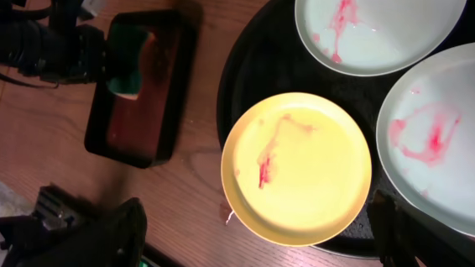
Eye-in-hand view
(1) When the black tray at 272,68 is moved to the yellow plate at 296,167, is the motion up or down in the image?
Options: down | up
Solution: down
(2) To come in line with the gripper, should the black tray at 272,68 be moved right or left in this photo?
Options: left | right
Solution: left
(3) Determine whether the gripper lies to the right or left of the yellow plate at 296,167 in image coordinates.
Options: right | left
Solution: left
